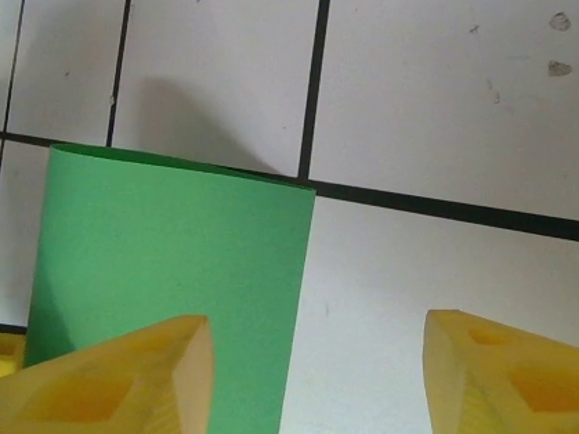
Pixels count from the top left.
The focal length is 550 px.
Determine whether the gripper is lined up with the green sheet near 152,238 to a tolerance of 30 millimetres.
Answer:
No
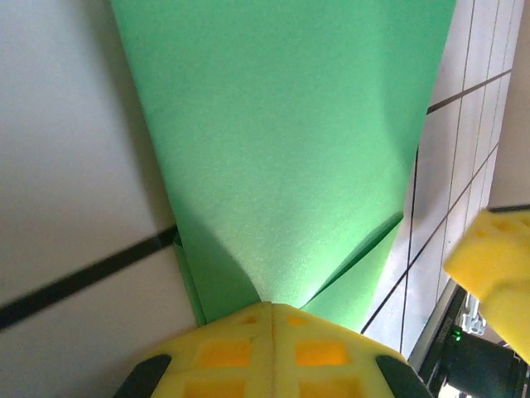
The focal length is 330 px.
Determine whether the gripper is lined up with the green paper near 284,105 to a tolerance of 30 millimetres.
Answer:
No
